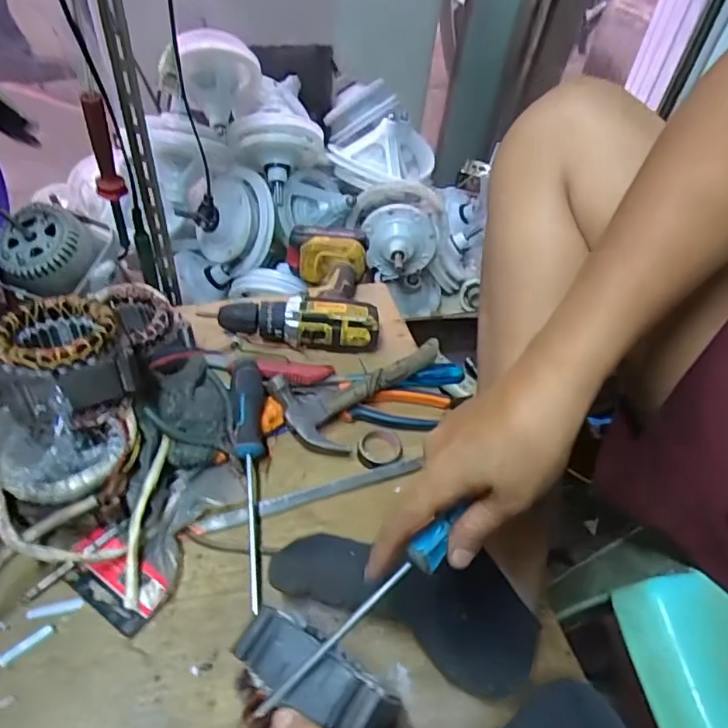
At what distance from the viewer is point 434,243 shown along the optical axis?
85.6cm

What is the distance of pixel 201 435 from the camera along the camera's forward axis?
532 mm

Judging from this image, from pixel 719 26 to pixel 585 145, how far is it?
20.82 inches

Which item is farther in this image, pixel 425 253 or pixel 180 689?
pixel 425 253

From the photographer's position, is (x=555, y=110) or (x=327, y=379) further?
(x=327, y=379)

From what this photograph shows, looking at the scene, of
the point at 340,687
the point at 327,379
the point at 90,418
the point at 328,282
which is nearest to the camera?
the point at 340,687

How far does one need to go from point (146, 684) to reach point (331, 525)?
19.4 centimetres

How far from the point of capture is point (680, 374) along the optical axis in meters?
0.385

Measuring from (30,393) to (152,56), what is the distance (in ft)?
1.515

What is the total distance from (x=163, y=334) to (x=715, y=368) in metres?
0.503

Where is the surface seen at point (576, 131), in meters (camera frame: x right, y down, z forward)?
(0.156, -0.171, 0.396)

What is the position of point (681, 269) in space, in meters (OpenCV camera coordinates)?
(0.163, -0.048, 0.276)

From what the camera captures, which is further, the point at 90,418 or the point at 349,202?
the point at 349,202

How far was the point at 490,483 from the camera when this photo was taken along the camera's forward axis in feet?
0.929

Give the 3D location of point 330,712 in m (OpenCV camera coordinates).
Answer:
(-0.020, 0.206, 0.318)

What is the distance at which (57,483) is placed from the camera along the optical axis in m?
0.439

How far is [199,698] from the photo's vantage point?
408 millimetres

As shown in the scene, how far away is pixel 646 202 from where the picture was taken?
29.7cm

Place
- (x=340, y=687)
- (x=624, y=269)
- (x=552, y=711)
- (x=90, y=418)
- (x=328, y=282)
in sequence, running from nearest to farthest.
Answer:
(x=624, y=269), (x=340, y=687), (x=552, y=711), (x=90, y=418), (x=328, y=282)

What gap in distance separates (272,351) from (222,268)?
24.7 cm

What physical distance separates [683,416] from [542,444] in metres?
0.175

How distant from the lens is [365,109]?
0.885 meters

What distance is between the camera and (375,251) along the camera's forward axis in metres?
0.852
